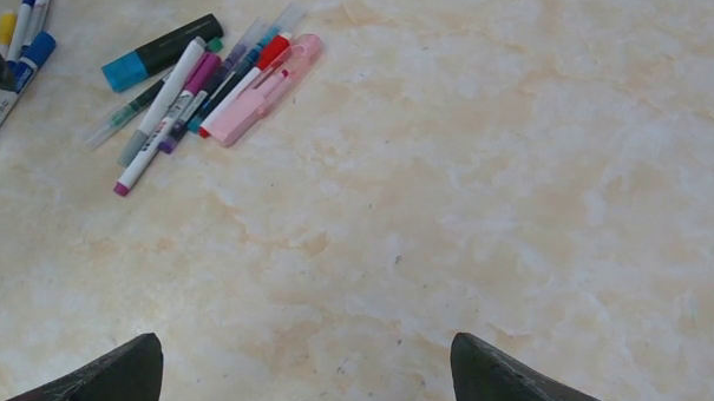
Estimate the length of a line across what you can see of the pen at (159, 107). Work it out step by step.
Physical span ~ 12.0 cm
Edge pixels: (124, 165), (201, 40)
Apparent span = sqrt((201 - 124)**2 + (165 - 40)**2) = 147 px
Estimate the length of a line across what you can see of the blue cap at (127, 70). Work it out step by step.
Physical span ~ 3.1 cm
Edge pixels: (109, 81), (142, 63)
Apparent span = sqrt((142 - 109)**2 + (81 - 63)**2) = 38 px
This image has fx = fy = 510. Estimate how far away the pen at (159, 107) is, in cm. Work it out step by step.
Depth = focal length * physical span / apparent span = 510 * 12.0 / 147 = 41.6 cm
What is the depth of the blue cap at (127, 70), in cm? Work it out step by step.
Depth = focal length * physical span / apparent span = 510 * 3.1 / 38 = 41.6 cm
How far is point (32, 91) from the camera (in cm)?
44.5
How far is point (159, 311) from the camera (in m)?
0.355
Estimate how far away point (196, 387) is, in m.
0.333
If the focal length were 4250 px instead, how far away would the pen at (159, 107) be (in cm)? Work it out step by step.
Depth = focal length * physical span / apparent span = 4250 * 12.0 / 147 = 346.9 cm
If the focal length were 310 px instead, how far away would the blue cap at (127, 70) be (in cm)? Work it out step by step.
Depth = focal length * physical span / apparent span = 310 * 3.1 / 38 = 25.3 cm
